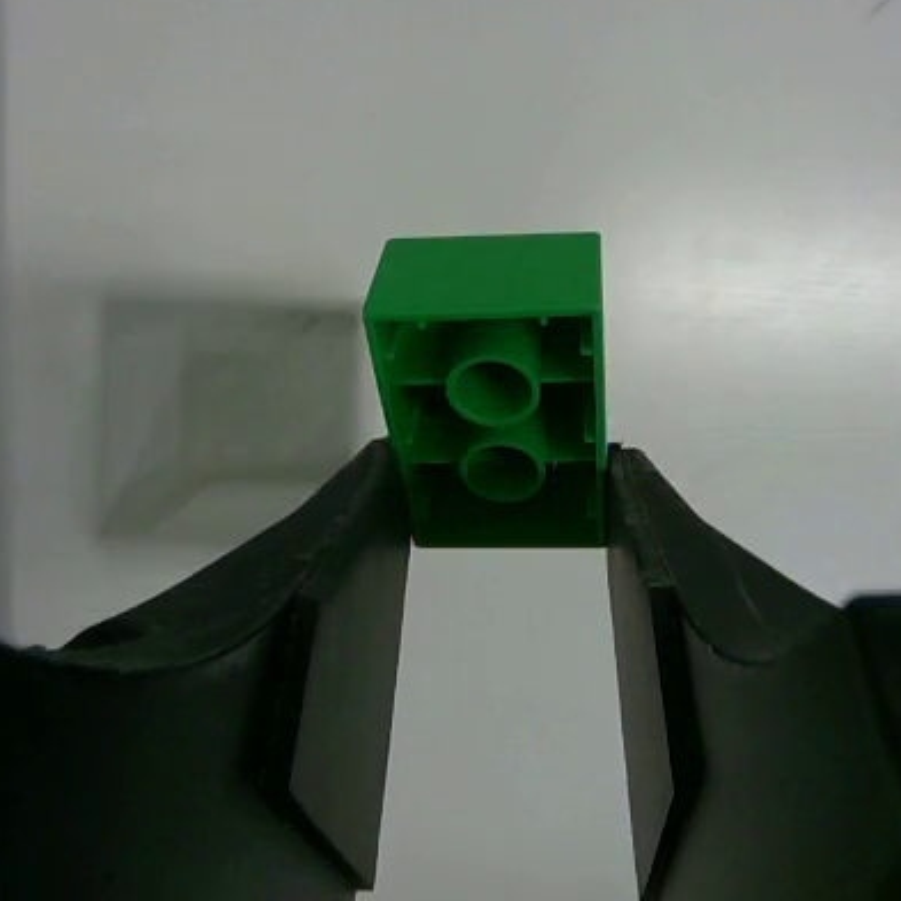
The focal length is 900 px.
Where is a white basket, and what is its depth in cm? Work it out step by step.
Pixel: (209, 406)
Edges: (99, 415), (360, 426)
Span in pixels = √((360 - 99)² + (426 - 415)²) = 261 px
True span ≈ 10.3 cm
Depth = focal length · true span / span in pixels = 900 · 10.3 / 261 = 35.5 cm
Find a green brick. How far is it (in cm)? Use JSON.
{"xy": [489, 342], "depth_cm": 12.2}
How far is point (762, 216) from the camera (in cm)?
38.5
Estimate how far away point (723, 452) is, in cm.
39.0
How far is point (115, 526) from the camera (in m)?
0.358
